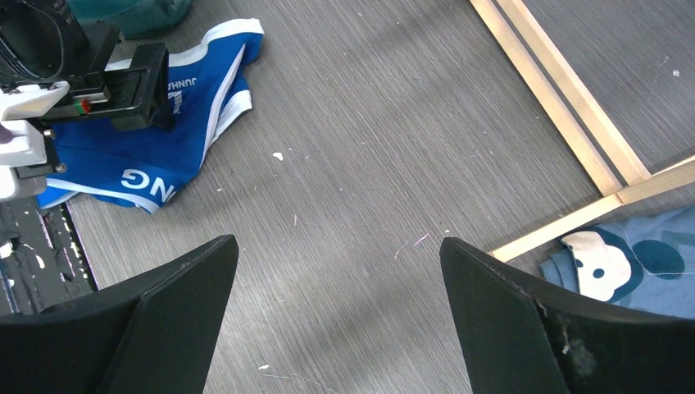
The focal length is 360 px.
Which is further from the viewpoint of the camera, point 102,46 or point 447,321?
point 447,321

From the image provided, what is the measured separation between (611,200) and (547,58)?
0.141 meters

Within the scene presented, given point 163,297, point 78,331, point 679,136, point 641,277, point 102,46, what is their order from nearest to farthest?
point 78,331 → point 163,297 → point 102,46 → point 641,277 → point 679,136

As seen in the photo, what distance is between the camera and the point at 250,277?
30.7 centimetres

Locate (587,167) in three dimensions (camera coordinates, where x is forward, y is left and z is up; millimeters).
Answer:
(331, -230, 32)

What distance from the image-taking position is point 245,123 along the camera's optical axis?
347 mm

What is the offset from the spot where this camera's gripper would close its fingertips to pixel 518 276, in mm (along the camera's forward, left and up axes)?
(-52, -51, -3)

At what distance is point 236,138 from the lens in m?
0.342

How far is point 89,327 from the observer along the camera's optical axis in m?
0.065

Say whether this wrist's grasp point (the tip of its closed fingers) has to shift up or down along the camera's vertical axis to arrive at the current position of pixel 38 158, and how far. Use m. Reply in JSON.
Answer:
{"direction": "up", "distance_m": 0.041}

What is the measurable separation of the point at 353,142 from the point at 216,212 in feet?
0.470

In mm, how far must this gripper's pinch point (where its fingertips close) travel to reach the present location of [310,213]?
176

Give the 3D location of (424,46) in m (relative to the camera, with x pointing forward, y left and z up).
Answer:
(0.375, -0.086, 0.164)

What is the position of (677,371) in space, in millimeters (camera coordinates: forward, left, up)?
(48, -46, -23)

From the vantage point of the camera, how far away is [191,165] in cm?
31.7

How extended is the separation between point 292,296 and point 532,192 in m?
0.241

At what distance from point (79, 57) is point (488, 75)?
1.158 feet

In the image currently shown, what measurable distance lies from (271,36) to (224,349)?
309 millimetres

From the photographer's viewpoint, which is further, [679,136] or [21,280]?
[679,136]

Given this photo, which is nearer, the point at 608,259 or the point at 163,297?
the point at 163,297

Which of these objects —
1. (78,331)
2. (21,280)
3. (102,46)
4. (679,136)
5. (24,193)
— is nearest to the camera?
(78,331)

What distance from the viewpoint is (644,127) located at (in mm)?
352

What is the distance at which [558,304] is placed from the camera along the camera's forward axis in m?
0.075

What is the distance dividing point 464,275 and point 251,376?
9.16 inches

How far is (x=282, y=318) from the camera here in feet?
0.979

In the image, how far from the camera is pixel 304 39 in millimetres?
375

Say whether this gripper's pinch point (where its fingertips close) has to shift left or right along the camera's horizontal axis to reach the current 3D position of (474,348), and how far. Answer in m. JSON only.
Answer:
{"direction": "right", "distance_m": 0.045}
